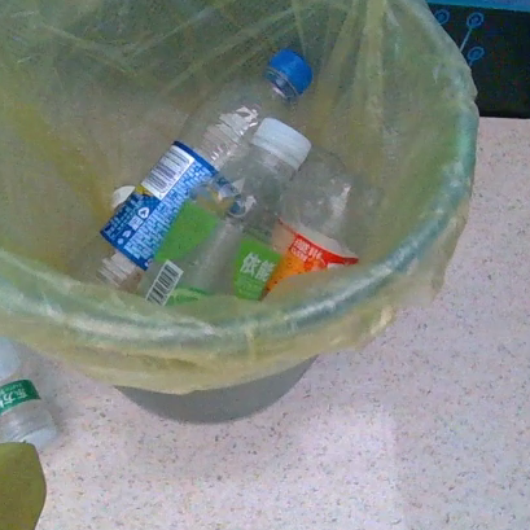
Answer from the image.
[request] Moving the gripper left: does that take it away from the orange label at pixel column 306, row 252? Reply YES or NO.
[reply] YES
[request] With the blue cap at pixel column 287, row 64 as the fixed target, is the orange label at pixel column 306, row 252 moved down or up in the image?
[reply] up
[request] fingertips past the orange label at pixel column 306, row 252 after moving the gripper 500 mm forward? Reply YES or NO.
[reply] YES
